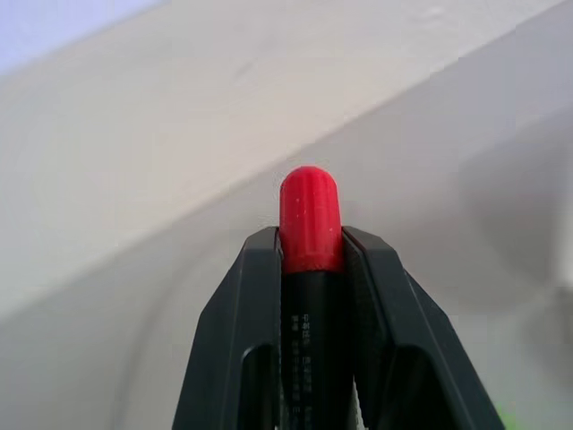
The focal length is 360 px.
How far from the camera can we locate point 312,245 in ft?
0.283

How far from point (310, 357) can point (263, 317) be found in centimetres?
2.0

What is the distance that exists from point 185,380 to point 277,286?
0.88 inches

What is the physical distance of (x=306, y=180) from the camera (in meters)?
0.098

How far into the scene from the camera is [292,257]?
0.086 m

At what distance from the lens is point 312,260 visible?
0.275 feet

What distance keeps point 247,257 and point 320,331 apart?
0.022 m

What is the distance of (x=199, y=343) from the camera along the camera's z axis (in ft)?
0.201

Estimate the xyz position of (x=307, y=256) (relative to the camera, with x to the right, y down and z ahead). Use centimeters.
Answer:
(0.5, 1.0, 8.5)

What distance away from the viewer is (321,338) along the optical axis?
75mm

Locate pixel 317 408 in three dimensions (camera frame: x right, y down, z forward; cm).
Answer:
(0.6, 3.8, 7.0)

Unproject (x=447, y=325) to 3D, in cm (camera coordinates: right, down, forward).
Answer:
(2.9, 2.0, 6.3)

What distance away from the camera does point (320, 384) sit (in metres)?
0.072

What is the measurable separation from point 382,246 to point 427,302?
0.017 metres

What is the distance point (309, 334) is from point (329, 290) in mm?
11

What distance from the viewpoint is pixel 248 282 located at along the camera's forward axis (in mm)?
68

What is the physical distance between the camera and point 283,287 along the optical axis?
0.083 meters
